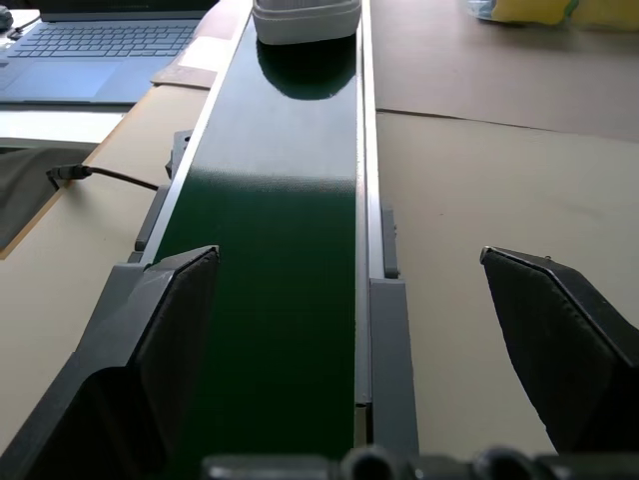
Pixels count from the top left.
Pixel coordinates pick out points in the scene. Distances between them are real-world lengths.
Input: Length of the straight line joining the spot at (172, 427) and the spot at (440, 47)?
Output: 41.7 centimeters
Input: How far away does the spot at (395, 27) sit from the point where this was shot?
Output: 41.7 centimeters
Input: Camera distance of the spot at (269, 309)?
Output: 15.1 centimeters
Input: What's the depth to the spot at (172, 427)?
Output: 6.9 centimeters
